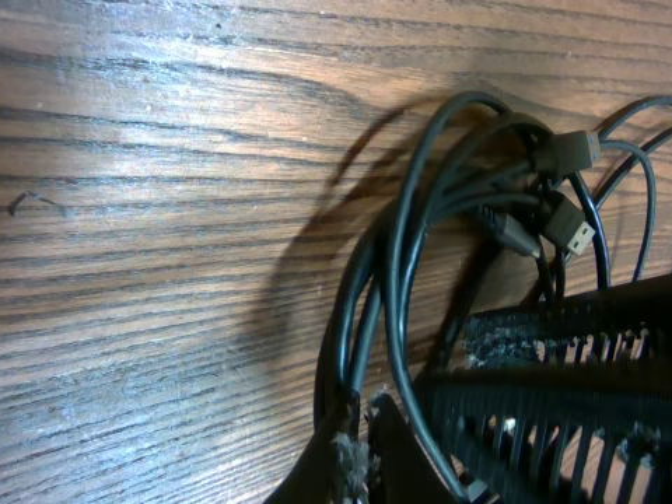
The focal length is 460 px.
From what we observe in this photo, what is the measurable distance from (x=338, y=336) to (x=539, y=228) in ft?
0.297

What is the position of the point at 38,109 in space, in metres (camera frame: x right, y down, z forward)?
(-0.056, -0.027, 0.090)

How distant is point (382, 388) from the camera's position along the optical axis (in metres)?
0.159

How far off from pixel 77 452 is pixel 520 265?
0.529ft

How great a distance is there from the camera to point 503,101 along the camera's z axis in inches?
6.09

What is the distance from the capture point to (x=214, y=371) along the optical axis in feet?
0.405

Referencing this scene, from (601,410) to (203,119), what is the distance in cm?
10.8

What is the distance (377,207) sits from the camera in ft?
0.451

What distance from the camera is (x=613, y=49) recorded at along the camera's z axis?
0.599ft

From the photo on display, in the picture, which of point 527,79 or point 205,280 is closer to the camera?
point 205,280

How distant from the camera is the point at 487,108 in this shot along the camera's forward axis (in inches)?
5.97

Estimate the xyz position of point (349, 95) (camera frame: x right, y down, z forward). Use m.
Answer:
(0.004, -0.042, 0.123)

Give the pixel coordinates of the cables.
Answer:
[395,266]

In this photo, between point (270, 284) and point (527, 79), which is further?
point (527, 79)

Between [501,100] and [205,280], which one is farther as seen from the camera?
[501,100]

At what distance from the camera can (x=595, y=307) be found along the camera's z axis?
0.461 ft

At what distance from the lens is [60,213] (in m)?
0.096
